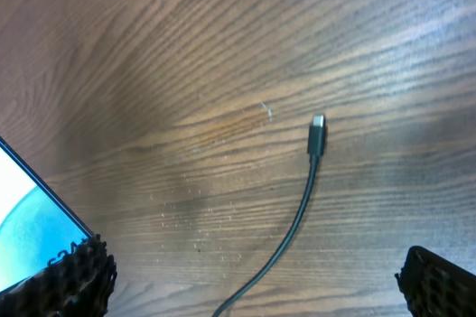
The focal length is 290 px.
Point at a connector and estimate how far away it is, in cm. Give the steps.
Position in the image: (316, 137)
Endpoints: (314, 155), (320, 115)
Size in pixels = √((320 - 314)² + (155 - 115)²) = 40 px
Real size ≈ 2.7 cm
Depth = focal length · real size / size in pixels = 290 · 2.7 / 40 = 19.6 cm
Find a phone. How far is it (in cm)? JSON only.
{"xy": [29, 227], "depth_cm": 17.3}
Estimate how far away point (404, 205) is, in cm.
18.6
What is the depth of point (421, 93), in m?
0.168
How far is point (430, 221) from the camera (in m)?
0.180
